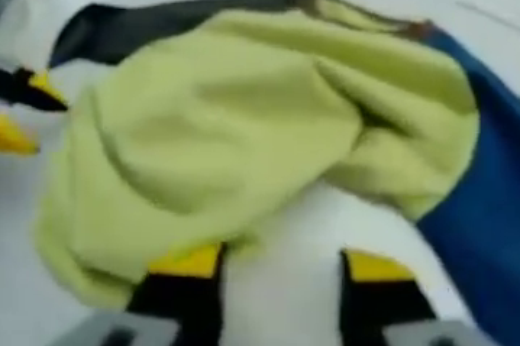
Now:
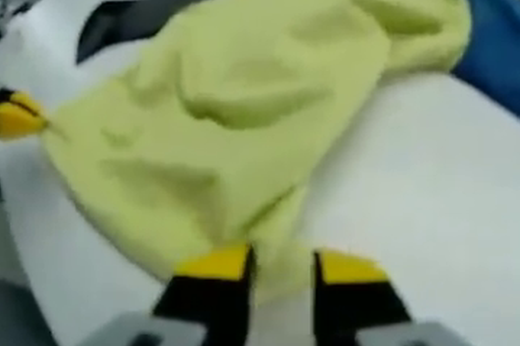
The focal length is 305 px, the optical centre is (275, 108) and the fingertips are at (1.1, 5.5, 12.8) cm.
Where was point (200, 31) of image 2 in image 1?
[157, 73]
